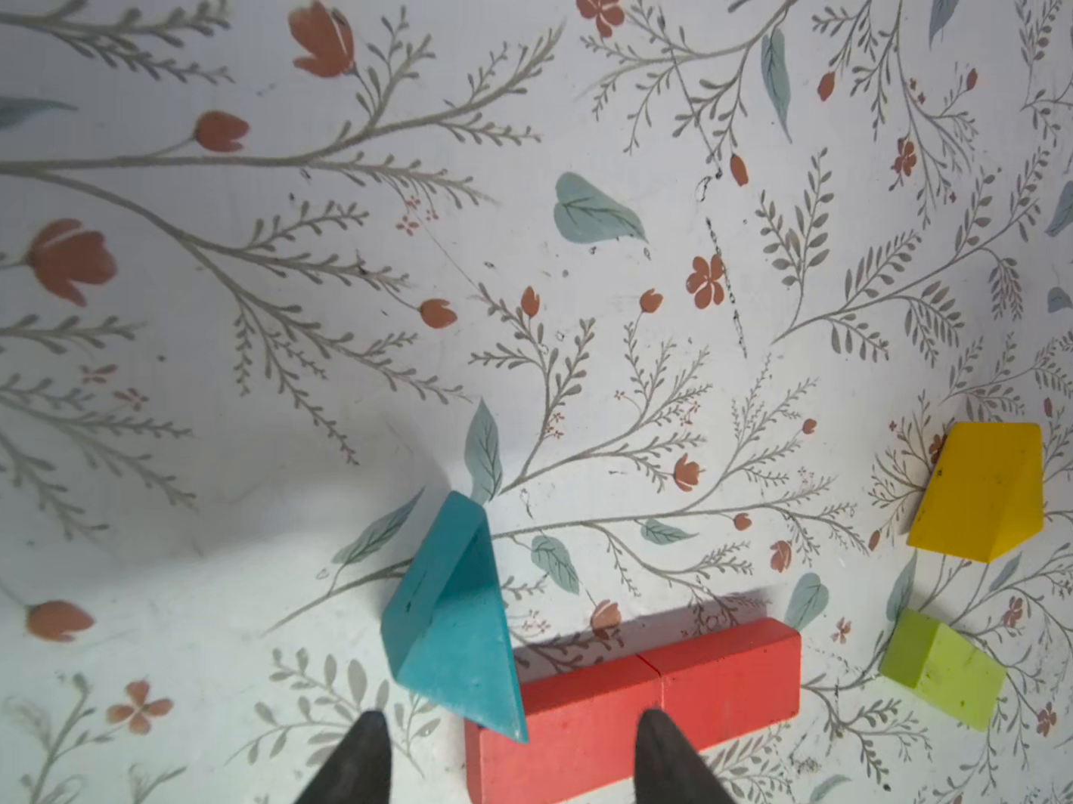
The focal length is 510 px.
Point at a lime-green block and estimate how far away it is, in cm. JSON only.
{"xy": [935, 663], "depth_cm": 20.7}
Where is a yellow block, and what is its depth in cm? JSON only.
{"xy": [981, 511], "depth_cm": 19.6}
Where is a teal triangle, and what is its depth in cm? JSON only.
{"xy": [446, 631], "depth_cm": 11.5}
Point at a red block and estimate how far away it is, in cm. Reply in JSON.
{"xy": [733, 672], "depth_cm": 16.7}
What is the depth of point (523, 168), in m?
0.14
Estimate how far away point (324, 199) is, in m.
0.12
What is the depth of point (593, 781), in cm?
15.2
